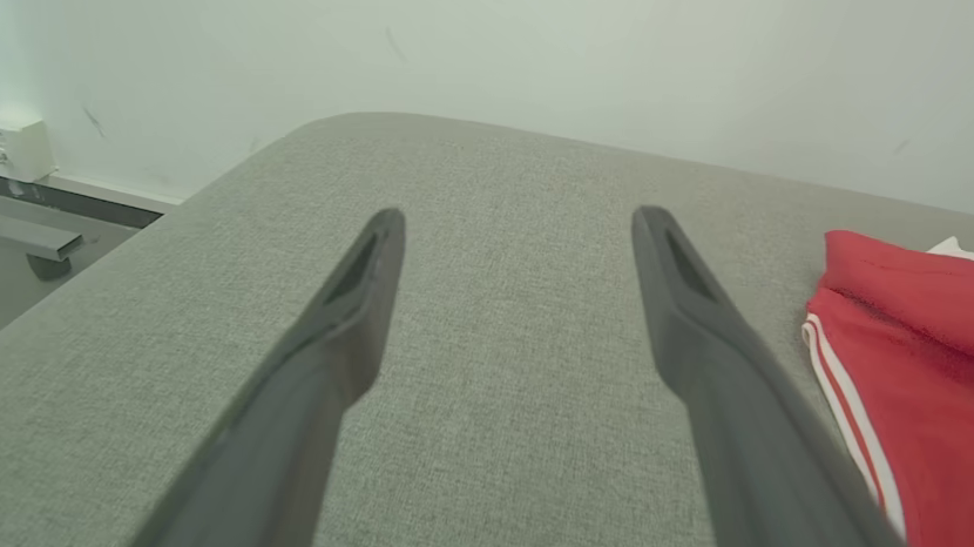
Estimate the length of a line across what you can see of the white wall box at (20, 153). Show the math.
Real size ≈ 11.6 cm
Opposite edges: (3, 108), (31, 182)
Apparent size = √((31 - 3)² + (182 - 108)²) = 79 px
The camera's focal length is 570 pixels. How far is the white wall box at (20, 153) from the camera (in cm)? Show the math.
Depth = focal length · real size / apparent size = 570 · 11.6 / 79 = 83.7 cm
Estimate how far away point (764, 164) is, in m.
0.648
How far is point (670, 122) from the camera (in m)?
0.647
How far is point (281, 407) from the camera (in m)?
0.069
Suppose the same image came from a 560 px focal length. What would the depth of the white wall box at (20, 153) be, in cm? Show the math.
Depth = focal length · real size / apparent size = 560 · 11.6 / 79 = 82.2 cm
